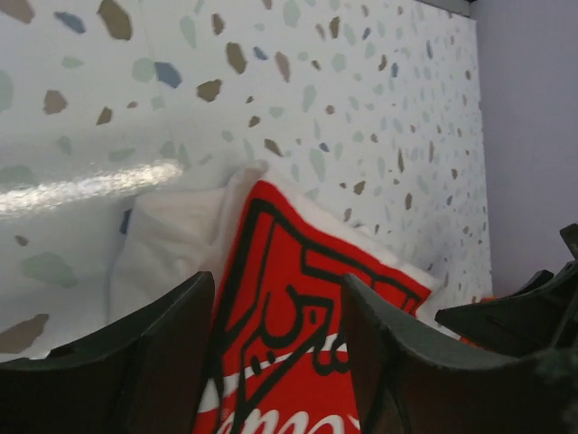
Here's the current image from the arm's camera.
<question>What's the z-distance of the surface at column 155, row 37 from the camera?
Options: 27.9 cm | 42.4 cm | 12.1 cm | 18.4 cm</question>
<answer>18.4 cm</answer>
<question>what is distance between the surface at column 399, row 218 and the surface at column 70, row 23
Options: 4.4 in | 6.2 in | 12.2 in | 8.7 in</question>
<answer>12.2 in</answer>
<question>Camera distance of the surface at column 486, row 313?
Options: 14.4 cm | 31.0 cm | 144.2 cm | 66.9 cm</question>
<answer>31.0 cm</answer>
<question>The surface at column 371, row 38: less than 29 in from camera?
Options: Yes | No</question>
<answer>Yes</answer>
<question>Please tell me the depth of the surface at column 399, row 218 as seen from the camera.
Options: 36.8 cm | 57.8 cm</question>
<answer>36.8 cm</answer>
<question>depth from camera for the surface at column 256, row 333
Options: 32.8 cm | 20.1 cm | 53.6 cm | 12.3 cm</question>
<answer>20.1 cm</answer>
